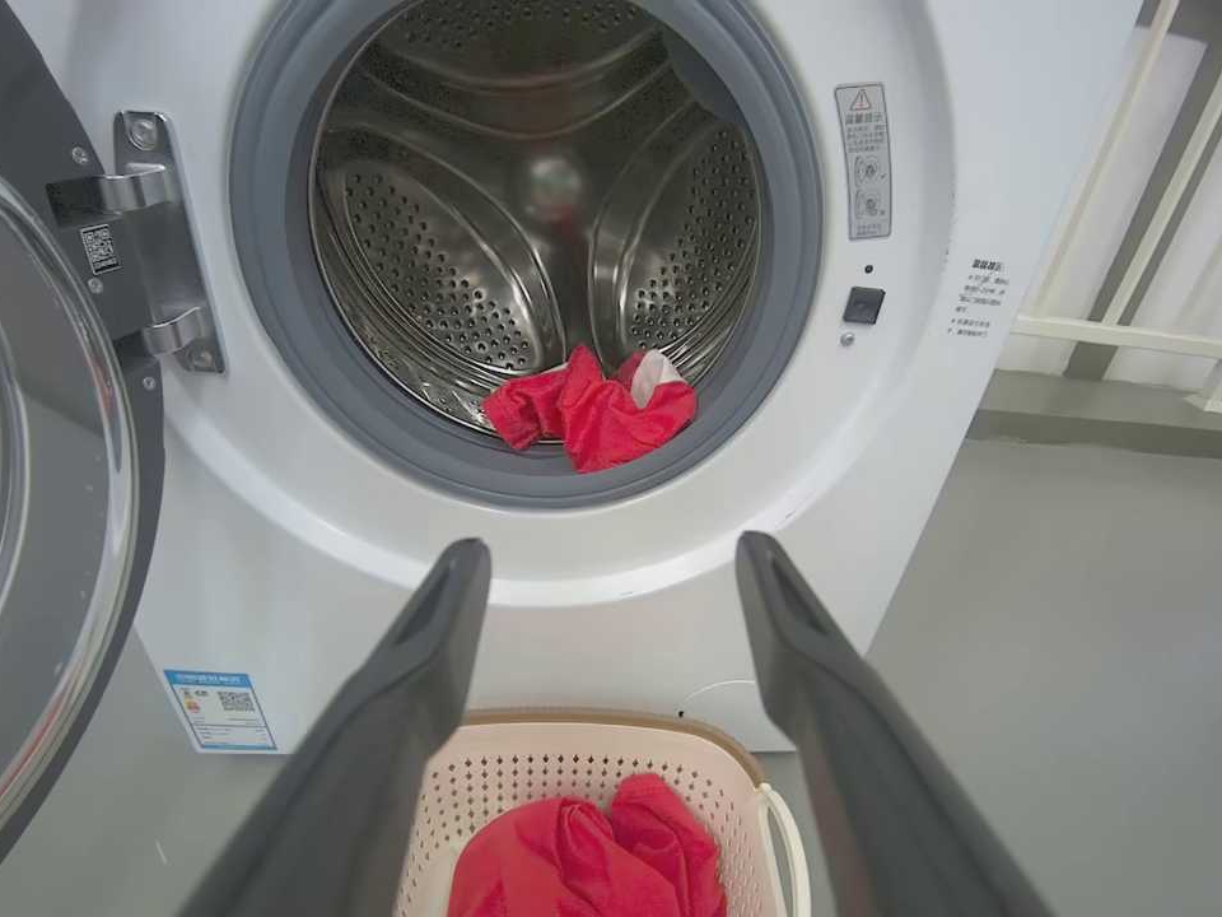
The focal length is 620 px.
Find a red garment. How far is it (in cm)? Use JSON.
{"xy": [561, 861], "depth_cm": 44.2}
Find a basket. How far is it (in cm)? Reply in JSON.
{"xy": [522, 755], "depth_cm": 49.3}
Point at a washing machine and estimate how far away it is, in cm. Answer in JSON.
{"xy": [222, 227], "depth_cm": 32.4}
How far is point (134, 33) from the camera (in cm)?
27.1
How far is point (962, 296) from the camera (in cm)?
35.9
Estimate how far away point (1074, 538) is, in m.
1.04
